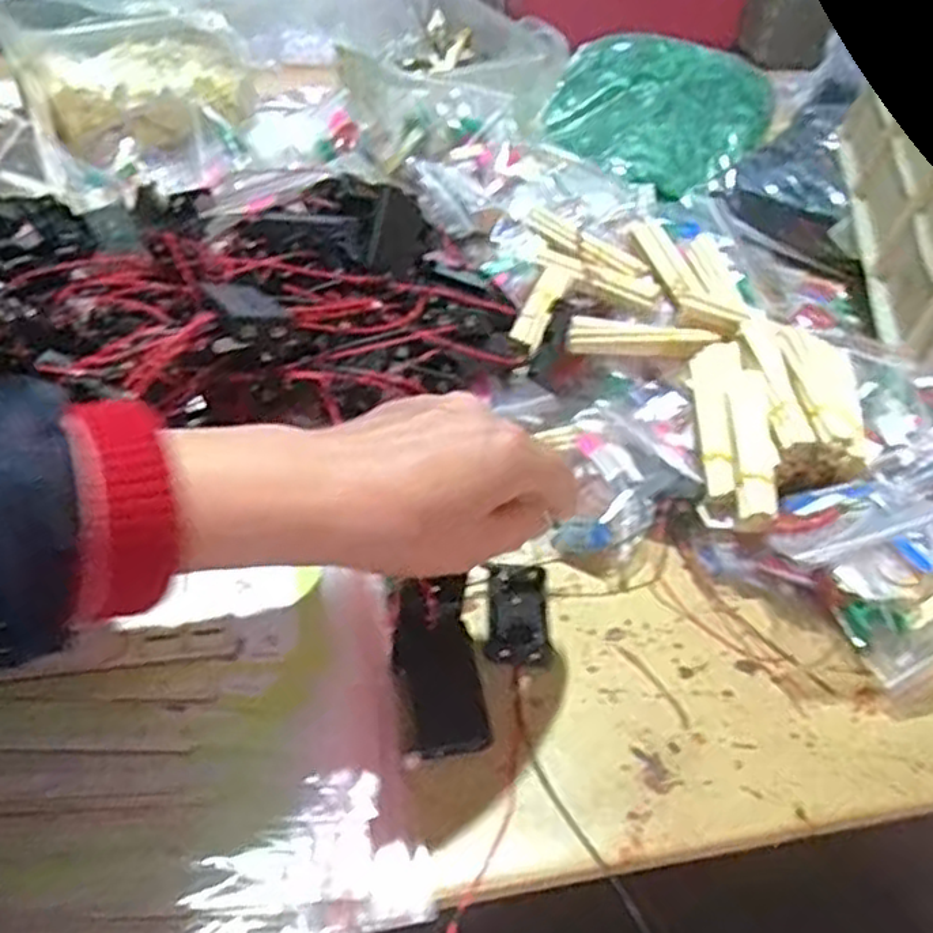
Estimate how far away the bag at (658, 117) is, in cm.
94.6
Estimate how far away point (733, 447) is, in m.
0.51
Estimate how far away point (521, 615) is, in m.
0.45
